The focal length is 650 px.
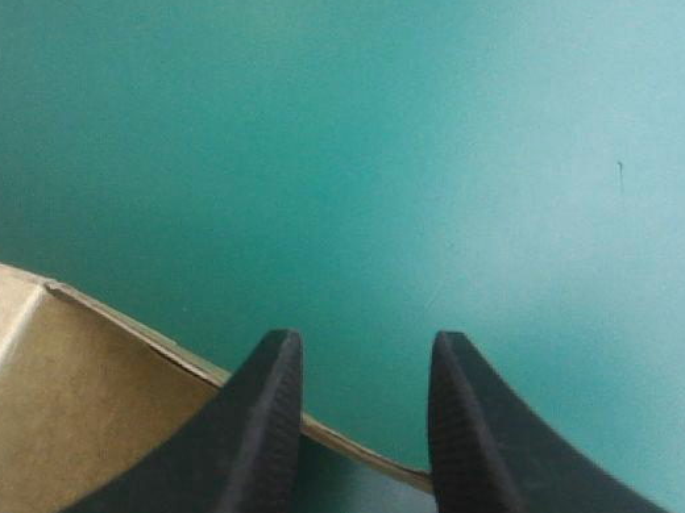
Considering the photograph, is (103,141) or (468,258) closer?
(468,258)

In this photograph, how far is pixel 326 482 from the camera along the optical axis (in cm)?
30.4

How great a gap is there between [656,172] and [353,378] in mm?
159

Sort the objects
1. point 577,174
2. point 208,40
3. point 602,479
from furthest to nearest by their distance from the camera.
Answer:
point 208,40
point 577,174
point 602,479

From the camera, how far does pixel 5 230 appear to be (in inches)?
15.03

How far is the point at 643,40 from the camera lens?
10.77 inches

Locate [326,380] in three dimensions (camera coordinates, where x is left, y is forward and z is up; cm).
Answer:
(0.8, 30.9, -5.8)

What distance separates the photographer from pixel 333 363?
309 millimetres

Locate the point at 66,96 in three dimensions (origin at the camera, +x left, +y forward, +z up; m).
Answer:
(0.160, 0.379, 0.093)

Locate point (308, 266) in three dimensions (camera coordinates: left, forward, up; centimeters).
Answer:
(1.6, 31.8, -0.5)

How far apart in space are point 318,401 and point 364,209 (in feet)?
0.303

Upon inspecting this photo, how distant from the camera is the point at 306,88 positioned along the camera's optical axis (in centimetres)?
32.8

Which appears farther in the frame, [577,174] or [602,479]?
[577,174]

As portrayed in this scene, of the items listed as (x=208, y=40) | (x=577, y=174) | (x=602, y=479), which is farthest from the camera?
(x=208, y=40)

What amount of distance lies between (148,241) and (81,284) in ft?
0.150

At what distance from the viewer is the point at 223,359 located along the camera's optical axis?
0.328 metres

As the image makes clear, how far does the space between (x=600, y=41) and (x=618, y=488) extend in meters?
0.252

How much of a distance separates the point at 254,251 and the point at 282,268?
0.70 inches

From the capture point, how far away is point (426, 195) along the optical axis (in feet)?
0.987

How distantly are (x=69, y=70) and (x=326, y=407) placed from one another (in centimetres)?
24.5

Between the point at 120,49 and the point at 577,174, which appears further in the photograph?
the point at 120,49

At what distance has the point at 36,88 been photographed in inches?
15.21

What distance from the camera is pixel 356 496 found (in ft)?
0.980
